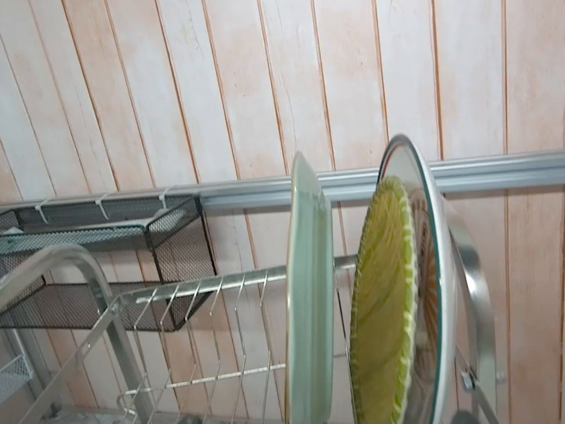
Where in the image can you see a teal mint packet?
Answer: This image doesn't seem to have a teal mint packet in it.
